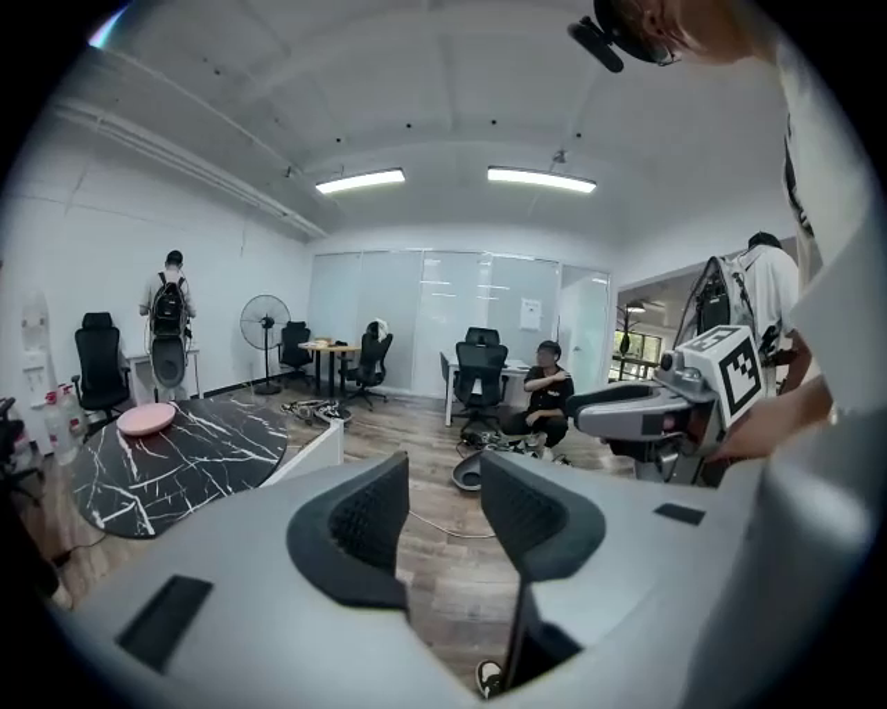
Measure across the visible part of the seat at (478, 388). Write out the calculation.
Physical span ~ 47.2 cm
Opposite edges: (454, 388), (500, 389)
Apparent span = sqrt((500 - 454)**2 + (389 - 388)**2) = 46 px
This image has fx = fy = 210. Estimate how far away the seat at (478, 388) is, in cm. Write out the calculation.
Depth = focal length * physical span / apparent span = 210 * 47.2 / 46 = 215.5 cm
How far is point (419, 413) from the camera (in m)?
2.59
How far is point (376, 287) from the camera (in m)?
3.19
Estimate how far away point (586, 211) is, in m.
2.70
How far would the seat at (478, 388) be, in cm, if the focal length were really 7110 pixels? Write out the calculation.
Depth = focal length * physical span / apparent span = 7110 * 47.2 / 46 = 7295.5 cm
